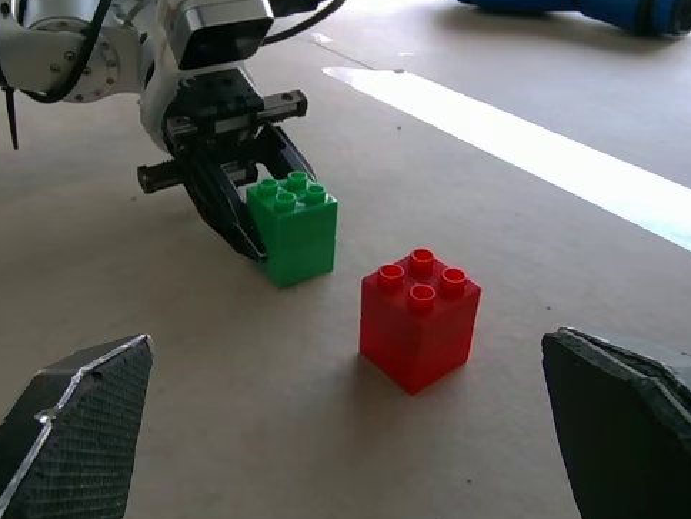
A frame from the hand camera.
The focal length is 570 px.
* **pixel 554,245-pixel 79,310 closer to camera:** pixel 79,310
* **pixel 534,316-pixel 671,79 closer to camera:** pixel 534,316
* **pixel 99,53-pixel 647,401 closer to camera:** pixel 647,401
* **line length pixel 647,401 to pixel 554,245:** 22.0 centimeters
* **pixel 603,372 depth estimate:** 8.1 centimeters
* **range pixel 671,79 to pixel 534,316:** 32.8 centimeters
